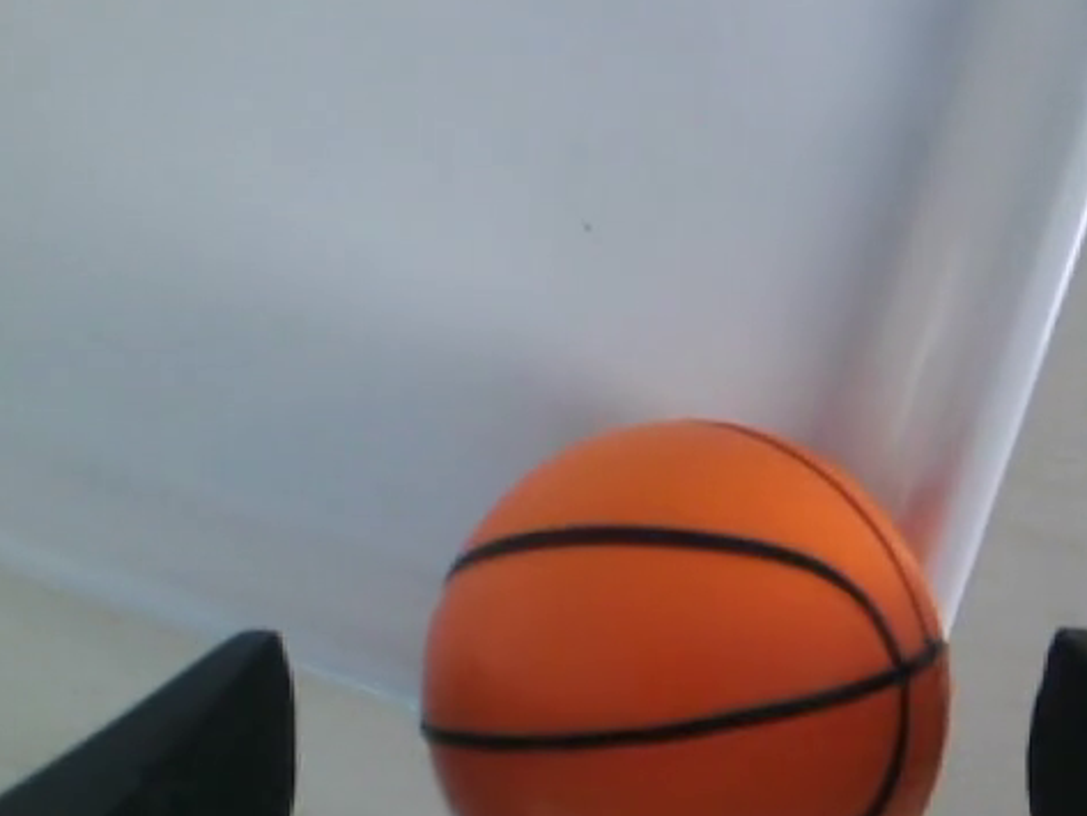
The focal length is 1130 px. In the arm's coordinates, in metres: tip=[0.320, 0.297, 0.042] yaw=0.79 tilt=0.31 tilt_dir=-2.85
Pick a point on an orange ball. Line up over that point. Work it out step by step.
Orange ball: pixel (688, 688)
Going straight down, the gripper lands at: (667, 713)
Offset right in the image ≈ 0.004 m
Offset up in the image ≈ 0.008 m
Image right, in the arm's axes = (cos(yaw), sin(yaw)) = (cos(0.79), sin(0.79)) = (0.704, 0.710)
Image up, in the arm's axes = (-sin(yaw), cos(yaw)) = (-0.710, 0.704)
Move = offset right · image right + offset up · image up = 0.004 · (0.704, 0.710) + 0.008 · (-0.710, 0.704) = (-0.003, 0.008) m
Target = tip + move = (0.320, 0.297) + (-0.003, 0.008) = (0.317, 0.305) m
Distance to move = √((-0.003)² + 0.008²) = 0.009 m
Lined up already (within 0.02 m)? 0.009 < 0.02, so yes
